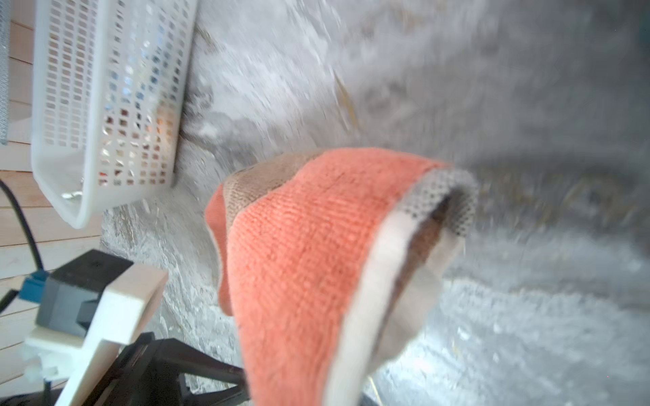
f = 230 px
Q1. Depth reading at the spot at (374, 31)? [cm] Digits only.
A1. 17.9

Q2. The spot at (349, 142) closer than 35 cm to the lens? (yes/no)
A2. yes

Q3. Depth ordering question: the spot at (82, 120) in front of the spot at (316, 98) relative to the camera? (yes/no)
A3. no

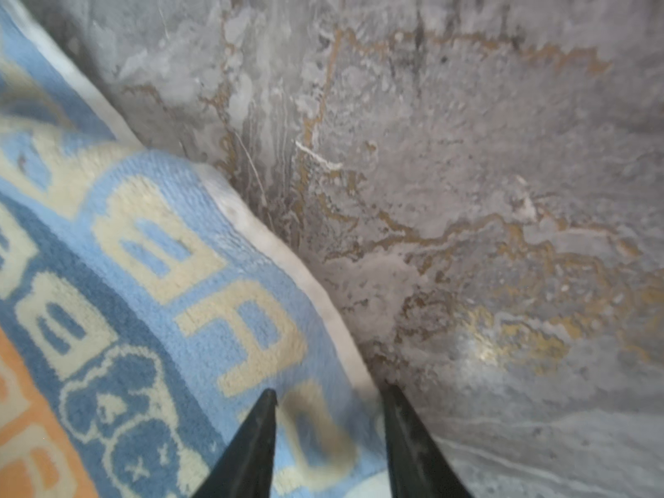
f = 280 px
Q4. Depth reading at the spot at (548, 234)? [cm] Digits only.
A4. 8.1

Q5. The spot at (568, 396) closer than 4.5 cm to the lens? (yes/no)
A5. no

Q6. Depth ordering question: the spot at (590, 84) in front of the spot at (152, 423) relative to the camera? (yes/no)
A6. yes

